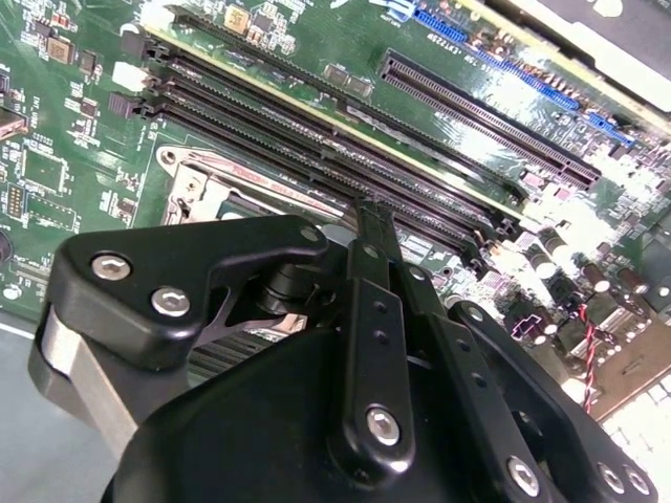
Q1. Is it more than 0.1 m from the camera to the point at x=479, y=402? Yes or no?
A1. no

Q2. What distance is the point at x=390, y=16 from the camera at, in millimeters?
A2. 134 mm

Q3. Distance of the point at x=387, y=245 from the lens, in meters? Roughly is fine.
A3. 0.14 m

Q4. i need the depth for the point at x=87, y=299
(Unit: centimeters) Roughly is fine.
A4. 7 cm

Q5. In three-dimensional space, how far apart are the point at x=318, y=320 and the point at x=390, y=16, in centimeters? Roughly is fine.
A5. 10 cm

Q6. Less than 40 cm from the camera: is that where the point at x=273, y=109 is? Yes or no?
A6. yes

